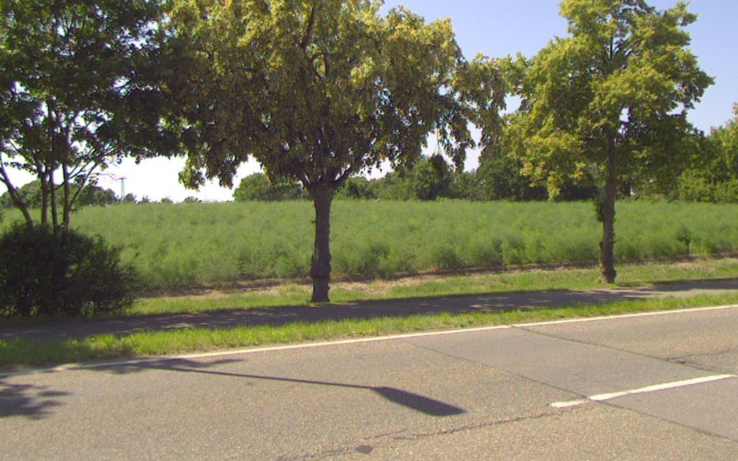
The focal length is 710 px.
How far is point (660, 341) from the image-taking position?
8.27 meters

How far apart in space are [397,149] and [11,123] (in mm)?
7628

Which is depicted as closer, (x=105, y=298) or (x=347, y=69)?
(x=347, y=69)

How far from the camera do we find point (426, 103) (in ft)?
48.9

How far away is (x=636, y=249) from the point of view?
30.7 meters

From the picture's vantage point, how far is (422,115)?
15118 millimetres

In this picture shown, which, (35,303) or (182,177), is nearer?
(35,303)

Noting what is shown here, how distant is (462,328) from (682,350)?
2.36 metres

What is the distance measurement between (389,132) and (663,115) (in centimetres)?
746

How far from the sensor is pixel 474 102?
51.2ft

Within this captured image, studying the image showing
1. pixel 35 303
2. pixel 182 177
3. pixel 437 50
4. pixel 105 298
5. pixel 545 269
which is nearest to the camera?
pixel 35 303

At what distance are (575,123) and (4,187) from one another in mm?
13618

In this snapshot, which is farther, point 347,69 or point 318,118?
point 318,118

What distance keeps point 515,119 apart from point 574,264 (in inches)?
310

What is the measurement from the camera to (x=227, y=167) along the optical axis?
13.4m

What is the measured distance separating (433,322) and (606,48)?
1411cm

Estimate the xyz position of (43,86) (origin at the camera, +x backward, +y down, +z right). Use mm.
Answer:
(-13105, -2660, -6249)

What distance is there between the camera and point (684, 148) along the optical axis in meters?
17.9

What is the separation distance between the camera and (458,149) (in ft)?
54.1

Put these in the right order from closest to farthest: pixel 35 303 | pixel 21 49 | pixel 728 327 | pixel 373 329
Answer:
pixel 373 329 < pixel 728 327 < pixel 21 49 < pixel 35 303

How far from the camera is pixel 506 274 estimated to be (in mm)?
24316

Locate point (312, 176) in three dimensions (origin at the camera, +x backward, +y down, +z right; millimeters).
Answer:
(-15353, -1129, -1241)

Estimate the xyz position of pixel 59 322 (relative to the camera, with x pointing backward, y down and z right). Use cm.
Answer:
(-1071, 137, -479)
